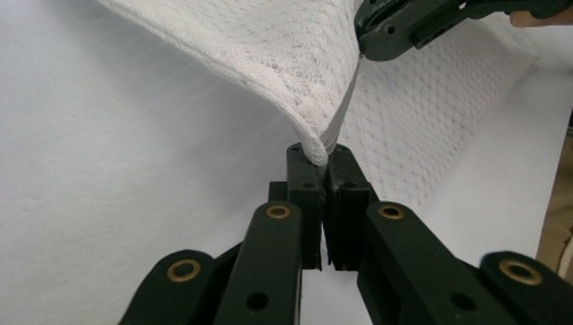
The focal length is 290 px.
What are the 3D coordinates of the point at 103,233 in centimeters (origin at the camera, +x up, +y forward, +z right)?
(-2.4, 9.9, -6.2)

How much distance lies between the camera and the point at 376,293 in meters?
0.068

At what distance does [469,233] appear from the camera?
0.167 metres

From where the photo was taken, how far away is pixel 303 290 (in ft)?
0.391

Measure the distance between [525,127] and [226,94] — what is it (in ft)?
0.718

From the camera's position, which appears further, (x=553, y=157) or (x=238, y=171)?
(x=553, y=157)

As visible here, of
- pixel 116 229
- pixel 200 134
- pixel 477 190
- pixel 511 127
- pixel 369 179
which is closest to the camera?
pixel 116 229

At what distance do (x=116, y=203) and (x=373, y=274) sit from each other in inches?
3.47

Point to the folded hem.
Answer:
[338, 117]

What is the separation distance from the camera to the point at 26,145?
0.320 feet

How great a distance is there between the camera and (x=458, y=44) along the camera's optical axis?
202mm

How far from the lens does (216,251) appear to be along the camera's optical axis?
111mm

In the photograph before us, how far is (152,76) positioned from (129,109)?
0.056ft

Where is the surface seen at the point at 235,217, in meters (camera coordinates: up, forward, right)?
(-0.022, 0.117, -0.020)

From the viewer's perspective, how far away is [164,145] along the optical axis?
11.4cm

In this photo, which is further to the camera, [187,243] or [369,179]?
[369,179]

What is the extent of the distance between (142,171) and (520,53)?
0.290 m

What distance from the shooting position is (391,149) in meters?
0.158
